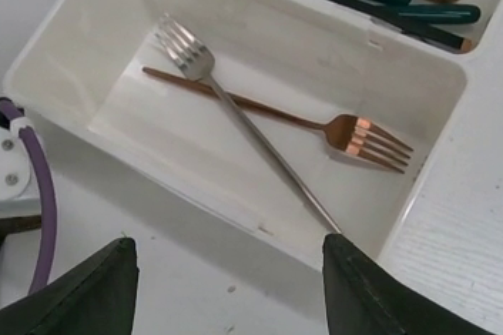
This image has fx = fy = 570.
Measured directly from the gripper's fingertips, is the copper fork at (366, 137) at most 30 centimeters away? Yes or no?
Yes
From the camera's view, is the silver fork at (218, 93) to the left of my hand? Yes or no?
Yes
